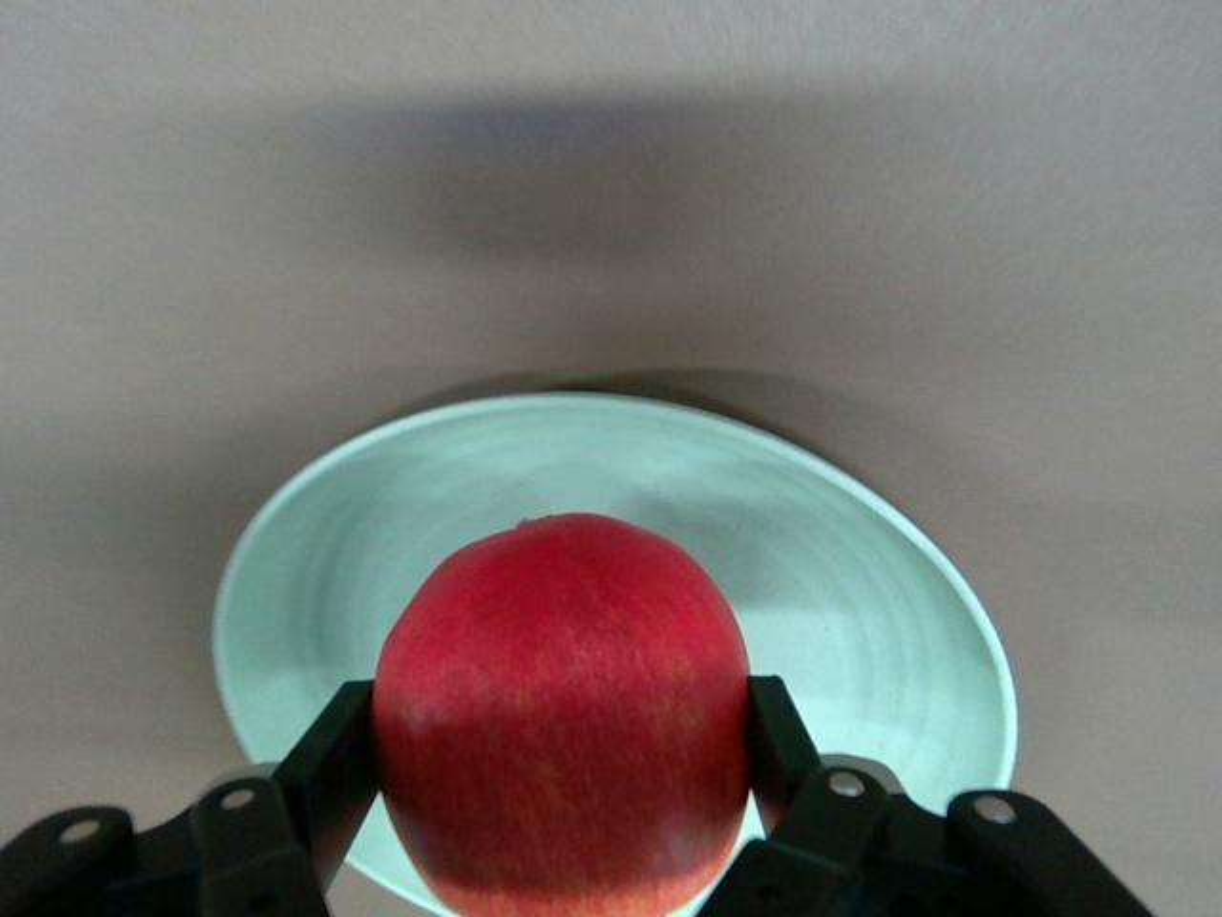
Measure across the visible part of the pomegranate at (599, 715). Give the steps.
Actual span ≈ 6.8 cm
Edge pixels: (373, 715), (747, 715)
Span in pixels = 747 - 373 = 374 px
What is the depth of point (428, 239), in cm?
17.3
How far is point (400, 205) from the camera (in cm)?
17.1
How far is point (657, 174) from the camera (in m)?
0.160
